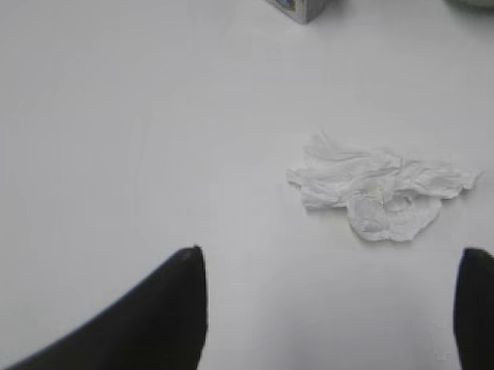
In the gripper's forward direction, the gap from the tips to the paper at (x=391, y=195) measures 195 millimeters.
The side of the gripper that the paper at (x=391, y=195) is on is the right.
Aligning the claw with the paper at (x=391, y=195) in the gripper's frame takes 42 millimeters to the right and 68 millimeters down.
